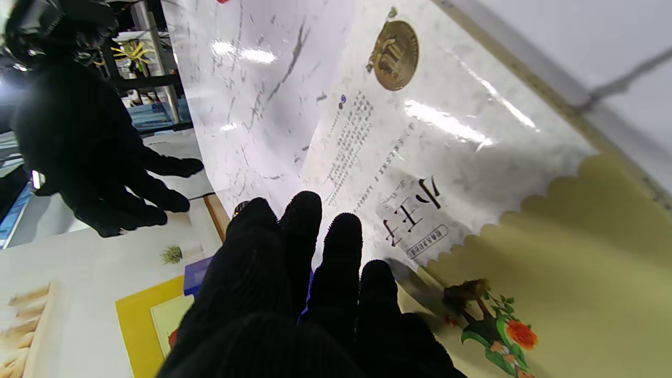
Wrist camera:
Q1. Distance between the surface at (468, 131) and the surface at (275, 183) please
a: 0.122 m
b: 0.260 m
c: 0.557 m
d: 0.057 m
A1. b

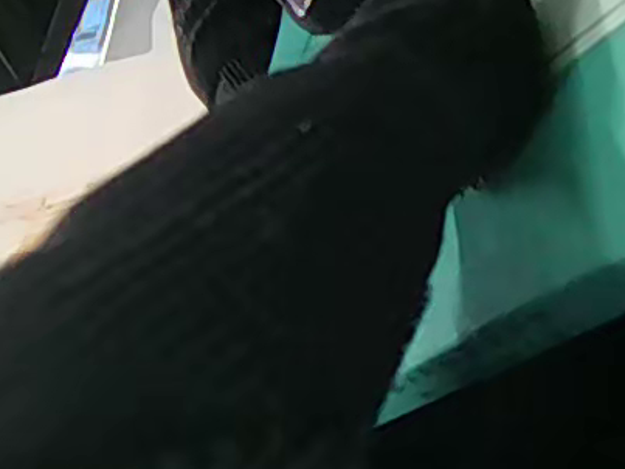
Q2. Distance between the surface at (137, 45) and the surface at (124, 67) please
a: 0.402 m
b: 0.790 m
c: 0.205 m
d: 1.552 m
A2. d

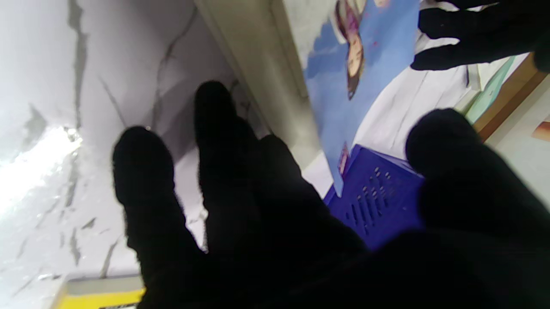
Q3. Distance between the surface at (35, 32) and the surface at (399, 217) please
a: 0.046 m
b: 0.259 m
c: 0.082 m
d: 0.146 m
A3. b

